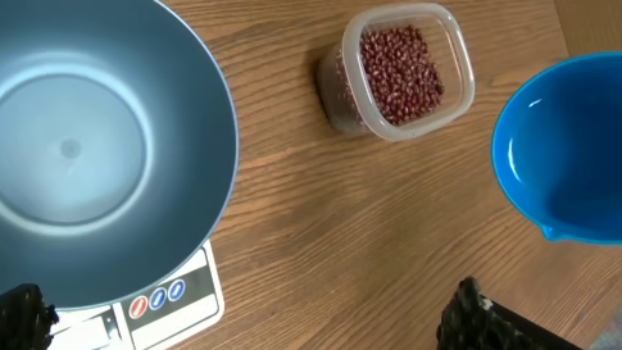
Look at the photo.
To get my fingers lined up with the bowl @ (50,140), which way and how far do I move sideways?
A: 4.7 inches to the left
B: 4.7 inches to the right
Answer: A: 4.7 inches to the left
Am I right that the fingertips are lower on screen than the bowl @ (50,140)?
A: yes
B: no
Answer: A: yes
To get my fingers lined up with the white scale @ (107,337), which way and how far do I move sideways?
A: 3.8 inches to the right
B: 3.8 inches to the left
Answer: B: 3.8 inches to the left
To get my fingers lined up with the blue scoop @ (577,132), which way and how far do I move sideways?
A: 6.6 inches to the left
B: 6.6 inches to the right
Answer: B: 6.6 inches to the right
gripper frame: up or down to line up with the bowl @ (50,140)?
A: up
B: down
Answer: B: down
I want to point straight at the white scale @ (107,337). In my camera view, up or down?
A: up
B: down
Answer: B: down
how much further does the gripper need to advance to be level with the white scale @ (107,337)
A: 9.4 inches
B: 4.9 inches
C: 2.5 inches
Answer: B: 4.9 inches
